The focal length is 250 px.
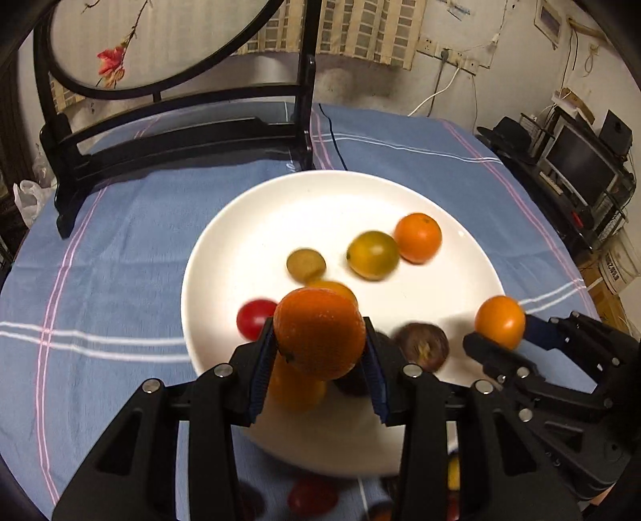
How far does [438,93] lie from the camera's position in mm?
791

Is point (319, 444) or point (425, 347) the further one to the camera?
point (425, 347)

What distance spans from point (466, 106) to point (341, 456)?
1329 millimetres

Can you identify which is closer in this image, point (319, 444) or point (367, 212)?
point (319, 444)

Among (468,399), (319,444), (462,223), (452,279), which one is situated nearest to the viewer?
(468,399)

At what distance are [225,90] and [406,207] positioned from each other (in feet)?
0.77

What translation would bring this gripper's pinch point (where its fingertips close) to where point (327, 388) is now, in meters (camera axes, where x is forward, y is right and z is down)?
(0.012, 0.007, 0.044)

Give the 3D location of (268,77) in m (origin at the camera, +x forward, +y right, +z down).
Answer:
(0.711, -0.182, -0.689)

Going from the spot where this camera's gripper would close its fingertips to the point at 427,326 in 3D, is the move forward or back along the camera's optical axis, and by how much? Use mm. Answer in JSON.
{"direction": "forward", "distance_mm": 21}

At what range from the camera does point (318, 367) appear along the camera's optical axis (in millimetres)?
94

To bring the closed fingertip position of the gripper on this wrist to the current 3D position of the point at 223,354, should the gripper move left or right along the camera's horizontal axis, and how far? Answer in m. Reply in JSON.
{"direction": "left", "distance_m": 0.057}

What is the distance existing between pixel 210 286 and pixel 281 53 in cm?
91.0

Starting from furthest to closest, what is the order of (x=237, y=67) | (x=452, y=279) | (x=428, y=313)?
(x=237, y=67) → (x=452, y=279) → (x=428, y=313)

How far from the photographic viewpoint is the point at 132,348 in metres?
0.14

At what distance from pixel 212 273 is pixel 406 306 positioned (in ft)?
0.50

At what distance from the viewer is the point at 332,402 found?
5.42 inches

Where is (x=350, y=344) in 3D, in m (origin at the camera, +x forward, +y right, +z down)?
(0.093, 0.013, 0.032)

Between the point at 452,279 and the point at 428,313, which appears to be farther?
the point at 452,279

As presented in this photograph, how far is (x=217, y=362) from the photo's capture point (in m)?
0.13

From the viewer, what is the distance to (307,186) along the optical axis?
230 millimetres

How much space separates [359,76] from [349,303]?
100.5 centimetres

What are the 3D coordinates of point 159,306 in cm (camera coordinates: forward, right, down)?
(16.8, -12.7, 3.4)

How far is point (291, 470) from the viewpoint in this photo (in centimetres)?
11.2

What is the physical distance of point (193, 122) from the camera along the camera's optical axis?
350mm

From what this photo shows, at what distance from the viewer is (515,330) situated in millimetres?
110

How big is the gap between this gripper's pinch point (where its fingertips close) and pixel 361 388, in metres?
0.05

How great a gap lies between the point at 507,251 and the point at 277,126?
0.33 meters
